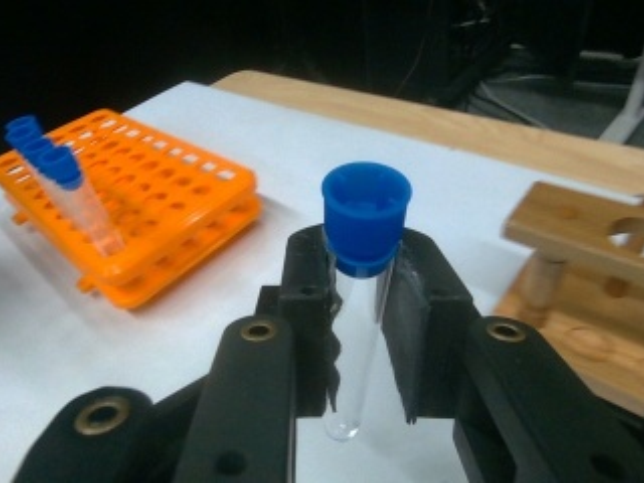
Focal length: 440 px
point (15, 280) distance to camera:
33.1 centimetres
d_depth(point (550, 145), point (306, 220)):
6.1 centimetres
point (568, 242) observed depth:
16.6 centimetres
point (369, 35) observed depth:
146.2 centimetres
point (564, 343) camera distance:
21.2 centimetres
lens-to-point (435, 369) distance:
7.9 centimetres
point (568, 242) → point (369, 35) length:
147.0 centimetres
